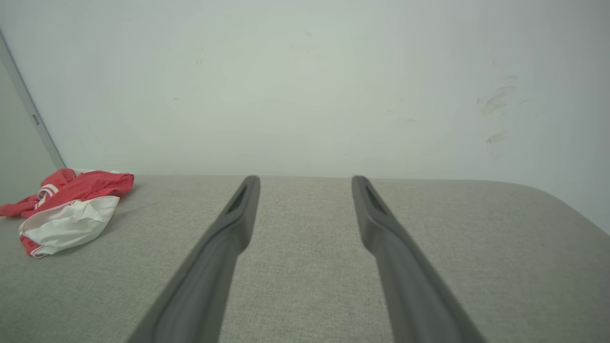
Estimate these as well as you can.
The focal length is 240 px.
the surface at [147, 252] z-depth ... 30.2 cm.
real distance the surface at [200, 55] to the surface at [147, 252] ... 52.2 cm.
distance the surface at [530, 49] to the surface at [330, 156] ... 50.8 cm.
the surface at [71, 110] depth value ... 76.9 cm.
less depth (the surface at [462, 131] vs the surface at [101, 106]) ... The surface at [462, 131].
